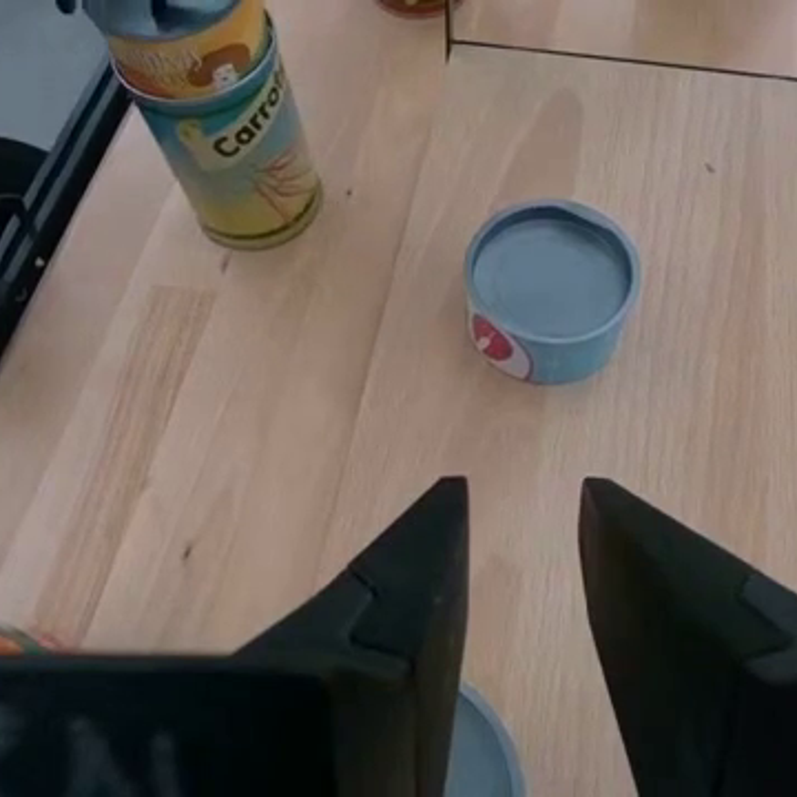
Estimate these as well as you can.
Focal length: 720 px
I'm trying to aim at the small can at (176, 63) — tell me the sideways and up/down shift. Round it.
12 centimetres to the left, 8 centimetres up.
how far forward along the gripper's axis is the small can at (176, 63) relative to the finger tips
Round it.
20 centimetres.
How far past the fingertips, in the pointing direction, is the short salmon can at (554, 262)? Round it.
18 centimetres.
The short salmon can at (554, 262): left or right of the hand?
Right.
